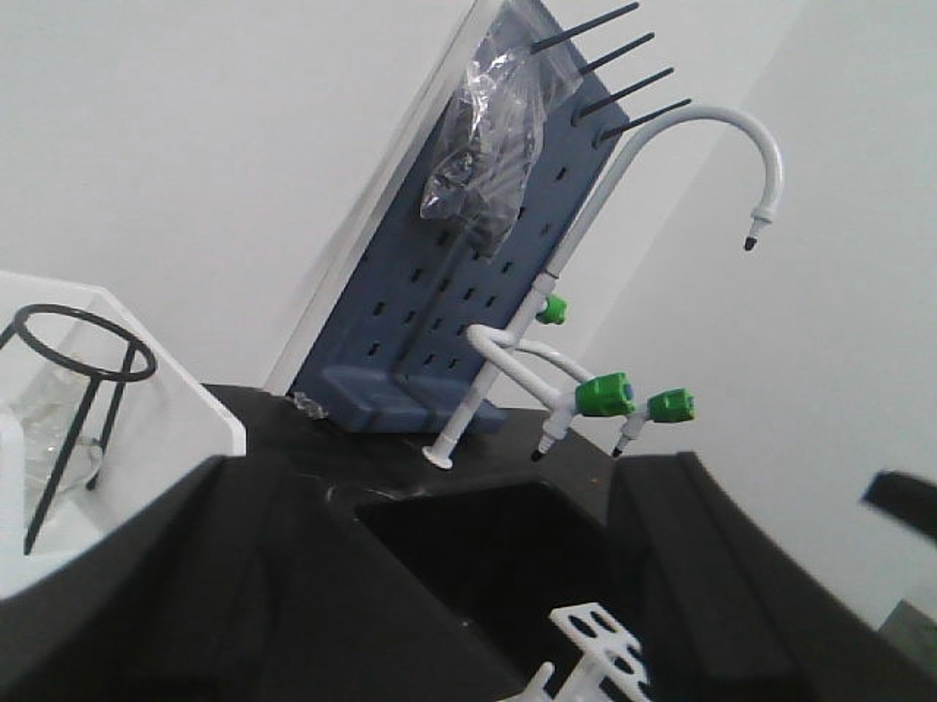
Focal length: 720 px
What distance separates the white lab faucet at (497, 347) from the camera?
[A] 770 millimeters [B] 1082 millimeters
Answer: [A]
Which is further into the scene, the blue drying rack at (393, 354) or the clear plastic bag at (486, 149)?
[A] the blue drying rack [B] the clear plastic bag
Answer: [A]
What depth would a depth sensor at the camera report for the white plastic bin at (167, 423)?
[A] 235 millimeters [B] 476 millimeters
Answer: [B]
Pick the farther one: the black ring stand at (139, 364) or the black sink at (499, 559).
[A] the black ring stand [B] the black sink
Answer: [B]
